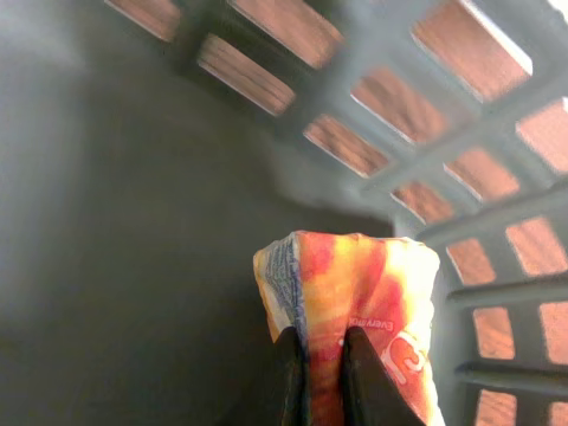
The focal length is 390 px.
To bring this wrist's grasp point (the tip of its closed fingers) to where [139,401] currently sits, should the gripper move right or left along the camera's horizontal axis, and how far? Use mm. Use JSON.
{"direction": "left", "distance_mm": 42}

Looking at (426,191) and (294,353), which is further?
(426,191)

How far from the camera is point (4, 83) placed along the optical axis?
100 mm

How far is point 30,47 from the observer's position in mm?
104

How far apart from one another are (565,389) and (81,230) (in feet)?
0.457

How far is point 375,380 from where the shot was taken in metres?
0.066

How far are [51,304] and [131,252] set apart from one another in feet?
0.069

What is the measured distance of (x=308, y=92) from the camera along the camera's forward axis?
10.8 centimetres

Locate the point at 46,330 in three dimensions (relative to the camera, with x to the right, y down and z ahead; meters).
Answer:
(-0.055, 0.027, 0.093)

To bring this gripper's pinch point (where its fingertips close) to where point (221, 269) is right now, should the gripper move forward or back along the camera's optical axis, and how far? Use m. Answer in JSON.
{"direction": "forward", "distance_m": 0.018}

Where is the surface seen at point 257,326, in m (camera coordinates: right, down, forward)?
(-0.008, 0.033, 0.113)

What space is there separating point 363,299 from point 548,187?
0.203 ft

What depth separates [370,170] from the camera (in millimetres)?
128

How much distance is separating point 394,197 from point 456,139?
0.036 metres

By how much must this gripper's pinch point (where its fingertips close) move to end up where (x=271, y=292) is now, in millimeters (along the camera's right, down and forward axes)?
(-10, -14, 2)

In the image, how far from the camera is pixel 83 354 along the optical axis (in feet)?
0.310

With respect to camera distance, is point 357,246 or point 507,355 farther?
point 507,355

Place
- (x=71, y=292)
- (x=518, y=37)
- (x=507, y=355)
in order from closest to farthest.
(x=518, y=37) → (x=71, y=292) → (x=507, y=355)

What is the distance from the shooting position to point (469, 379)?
12.7cm

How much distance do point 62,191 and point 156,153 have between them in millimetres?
26

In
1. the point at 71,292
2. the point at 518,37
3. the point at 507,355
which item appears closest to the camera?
the point at 518,37

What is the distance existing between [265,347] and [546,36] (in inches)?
4.05

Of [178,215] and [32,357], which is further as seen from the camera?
[178,215]

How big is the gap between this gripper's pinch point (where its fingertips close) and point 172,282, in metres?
0.041

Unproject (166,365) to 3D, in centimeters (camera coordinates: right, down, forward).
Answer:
(-3.0, 3.9, 10.1)

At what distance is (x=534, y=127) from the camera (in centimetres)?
9.0

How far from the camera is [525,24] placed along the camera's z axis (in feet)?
0.238
